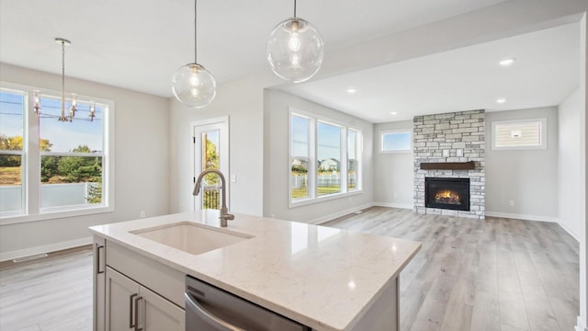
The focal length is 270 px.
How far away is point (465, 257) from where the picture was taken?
12.3 ft

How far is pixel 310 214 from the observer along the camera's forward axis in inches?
217

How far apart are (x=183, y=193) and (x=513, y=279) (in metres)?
5.22

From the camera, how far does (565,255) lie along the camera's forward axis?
12.6ft

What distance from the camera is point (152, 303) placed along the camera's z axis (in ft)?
4.12

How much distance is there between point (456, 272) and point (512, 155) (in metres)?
4.97

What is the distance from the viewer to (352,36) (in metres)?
2.96

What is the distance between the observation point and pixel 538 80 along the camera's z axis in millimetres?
4281

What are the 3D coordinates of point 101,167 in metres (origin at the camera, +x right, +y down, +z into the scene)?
(-3.29, 0.04, 4.61)

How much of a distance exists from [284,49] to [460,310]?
2.66m

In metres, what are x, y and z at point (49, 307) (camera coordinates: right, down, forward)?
(-2.23, 1.29, 2.45)

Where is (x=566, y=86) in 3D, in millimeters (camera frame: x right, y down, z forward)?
(4671, -1347, 4621)

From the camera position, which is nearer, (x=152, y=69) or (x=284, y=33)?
(x=284, y=33)

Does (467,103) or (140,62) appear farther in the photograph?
(467,103)

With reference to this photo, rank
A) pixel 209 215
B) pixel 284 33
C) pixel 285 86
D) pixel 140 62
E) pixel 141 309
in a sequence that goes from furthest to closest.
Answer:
pixel 285 86, pixel 140 62, pixel 209 215, pixel 284 33, pixel 141 309

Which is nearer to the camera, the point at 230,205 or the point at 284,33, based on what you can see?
the point at 284,33

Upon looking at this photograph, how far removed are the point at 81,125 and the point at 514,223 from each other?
8.66 meters

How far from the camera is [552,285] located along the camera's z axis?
289 cm

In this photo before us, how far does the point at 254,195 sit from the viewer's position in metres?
4.25

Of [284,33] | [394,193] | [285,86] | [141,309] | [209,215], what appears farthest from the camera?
[394,193]

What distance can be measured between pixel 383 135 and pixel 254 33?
254 inches

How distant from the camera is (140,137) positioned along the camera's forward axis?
5047 mm

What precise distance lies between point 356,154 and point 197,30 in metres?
5.71
